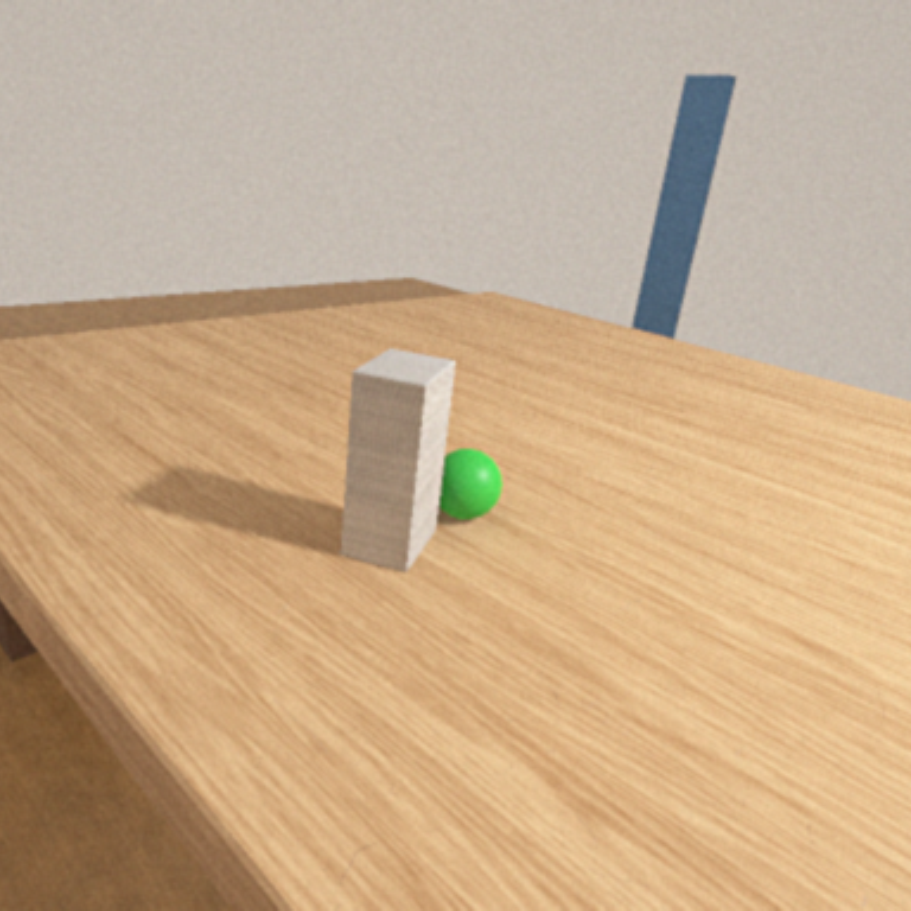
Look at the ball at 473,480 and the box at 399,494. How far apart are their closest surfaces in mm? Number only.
8

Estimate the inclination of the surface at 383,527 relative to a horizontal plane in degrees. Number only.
90

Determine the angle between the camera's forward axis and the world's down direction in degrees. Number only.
67

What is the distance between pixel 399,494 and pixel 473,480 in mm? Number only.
62

